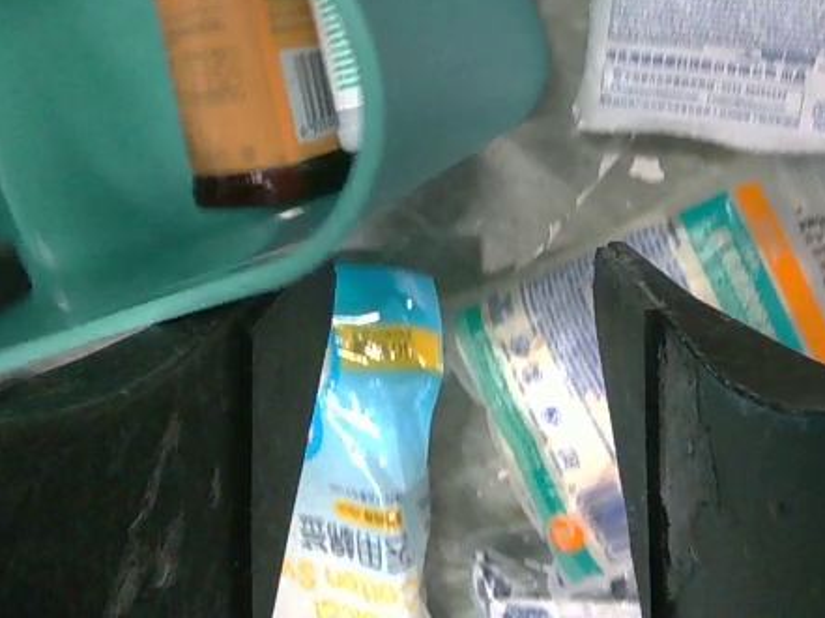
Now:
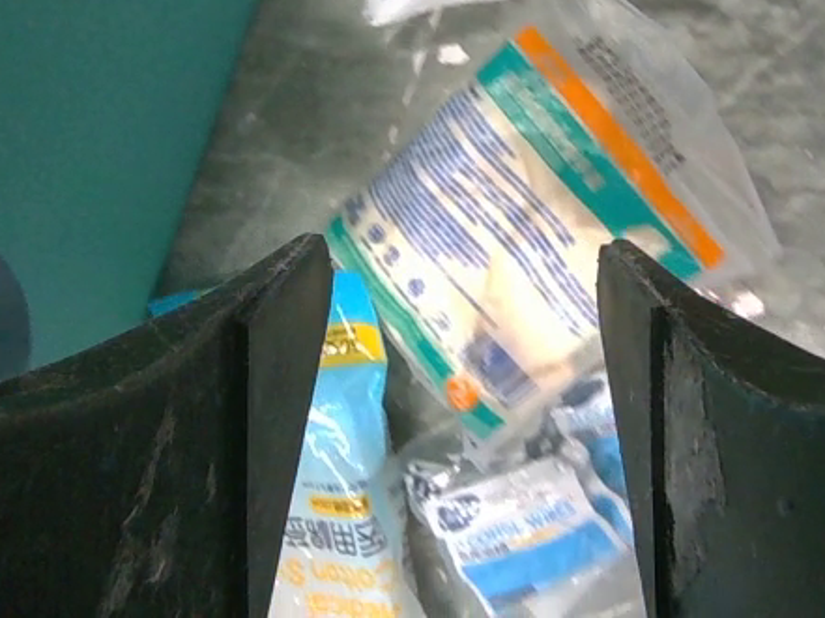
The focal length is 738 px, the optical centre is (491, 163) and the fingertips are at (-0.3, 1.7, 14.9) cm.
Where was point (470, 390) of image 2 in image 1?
[578, 534]
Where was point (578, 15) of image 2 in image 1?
[812, 189]
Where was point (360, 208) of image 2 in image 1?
[506, 309]
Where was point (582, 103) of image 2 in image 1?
[794, 286]
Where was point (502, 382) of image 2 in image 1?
[615, 537]
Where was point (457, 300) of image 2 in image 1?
[593, 442]
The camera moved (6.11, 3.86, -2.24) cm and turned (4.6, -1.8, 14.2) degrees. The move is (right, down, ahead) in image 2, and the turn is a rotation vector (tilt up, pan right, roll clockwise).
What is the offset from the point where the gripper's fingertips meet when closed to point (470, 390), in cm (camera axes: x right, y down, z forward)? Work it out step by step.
In image 1: (578, 534)
Lens distortion: small
Without the rotation = (578, 534) rotated by (-4.6, 1.8, -14.2) degrees = (706, 576)
Shift in x = 706 - 470 = 236 px
Pixels from centre = 706 - 491 = 215 px
Depth = (focal length * move right - pixels from centre * move ahead) / shift = (738 * 6.11 - 215 * (-2.24)) / 236 = (4509.18 - (-481.6)) / 236 = 4990.78 / 236 = 21.1 cm
Right of the camera = (x - centre x) * depth / focal length = (470 - 491) * 21.1 / 738 = -0.6 cm
Down from the camera = (y - centre y) * depth / focal length = (390 - 163) * 21.1 / 738 = 6.5 cm
From the fingertips = (right, down, depth) - fingertips = (-0.6, 6.5, 21.1) - (-0.3, 1.7, 14.9) = (-0.3, 4.8, 6.2) cm
Would the fingertips close on that exact spot? no
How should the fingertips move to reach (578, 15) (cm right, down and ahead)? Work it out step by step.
In image 1: (812, 189)
Lens distortion: small
Without the rotation = (812, 189) rotated by (-4.6, 1.8, -14.2) degrees = (844, 165)
Shift in x = 844 - 578 = 266 px
Pixels from centre = 844 - 491 = 353 px
Depth = (focal length * move right - pixels from centre * move ahead) / shift = (738 * 6.11 - 353 * (-2.24)) / 266 = (4509.18 - (-790.72)) / 266 = 5299.9 / 266 = 19.9 cm
Right of the camera = (x - centre x) * depth / focal length = (578 - 491) * 19.9 / 738 = 2.3 cm
Down from the camera = (y - centre y) * depth / focal length = (15 - 163) * 19.9 / 738 = -4.0 cm
From the fingertips = (right, down, depth) - fingertips = (2.3, -4.0, 19.9) - (-0.3, 1.7, 14.9) = (2.6, -5.7, 5.0) cm
Would the fingertips close on that exact spot? no
